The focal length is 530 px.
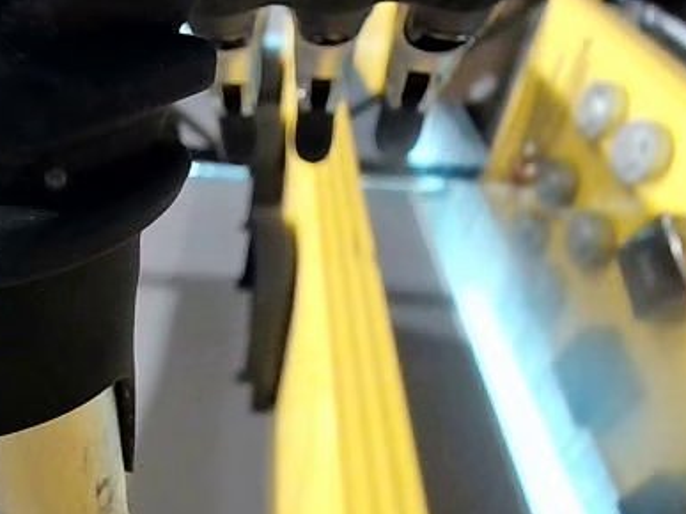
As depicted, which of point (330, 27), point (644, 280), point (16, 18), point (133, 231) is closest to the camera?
point (16, 18)

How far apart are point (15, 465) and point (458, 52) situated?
0.409 ft

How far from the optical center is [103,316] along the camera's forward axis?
0.243 feet

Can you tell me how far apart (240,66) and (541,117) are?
988 millimetres

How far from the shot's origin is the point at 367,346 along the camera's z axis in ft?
1.430

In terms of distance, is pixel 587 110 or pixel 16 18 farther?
pixel 587 110

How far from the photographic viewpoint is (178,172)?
0.245 ft

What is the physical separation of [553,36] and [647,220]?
41.3 centimetres

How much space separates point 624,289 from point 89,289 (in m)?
0.854

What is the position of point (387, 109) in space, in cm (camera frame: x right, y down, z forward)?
(1.3, -4.5, 16.4)

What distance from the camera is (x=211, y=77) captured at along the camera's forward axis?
77 mm

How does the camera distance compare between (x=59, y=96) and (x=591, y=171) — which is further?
(x=591, y=171)

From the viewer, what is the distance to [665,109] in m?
0.770

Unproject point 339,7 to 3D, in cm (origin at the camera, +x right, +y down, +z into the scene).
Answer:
(0.0, -4.6, 9.8)

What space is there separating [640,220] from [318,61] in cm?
77.0

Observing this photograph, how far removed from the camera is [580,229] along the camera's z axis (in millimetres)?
912

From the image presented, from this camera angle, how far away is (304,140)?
16.9 cm

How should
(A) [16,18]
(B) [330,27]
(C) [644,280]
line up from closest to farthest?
(A) [16,18] < (B) [330,27] < (C) [644,280]

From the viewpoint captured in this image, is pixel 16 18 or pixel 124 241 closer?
pixel 16 18

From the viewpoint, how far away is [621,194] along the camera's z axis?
837 millimetres

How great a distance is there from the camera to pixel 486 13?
0.107m

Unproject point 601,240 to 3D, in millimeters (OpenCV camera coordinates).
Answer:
(369, -28, 867)

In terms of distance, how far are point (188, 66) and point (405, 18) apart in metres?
0.068
